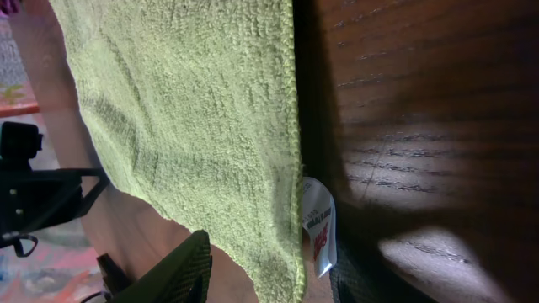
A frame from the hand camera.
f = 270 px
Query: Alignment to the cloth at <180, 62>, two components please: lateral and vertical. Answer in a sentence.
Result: Correction is 39 mm to the left and 56 mm up.
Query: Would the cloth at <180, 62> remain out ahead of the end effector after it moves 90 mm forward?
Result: no
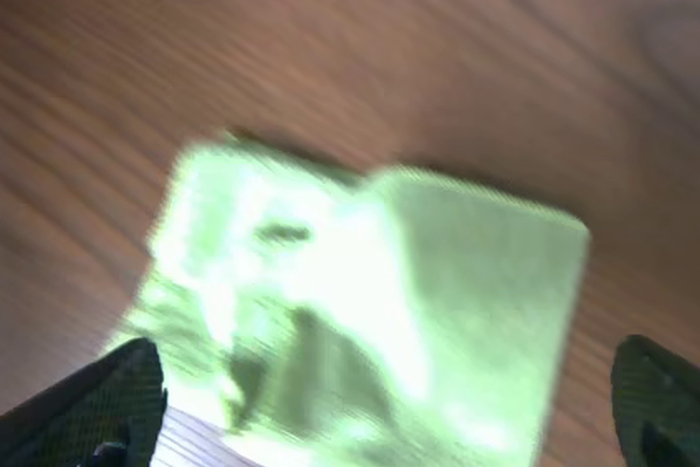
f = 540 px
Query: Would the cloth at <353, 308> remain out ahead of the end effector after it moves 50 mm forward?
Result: yes
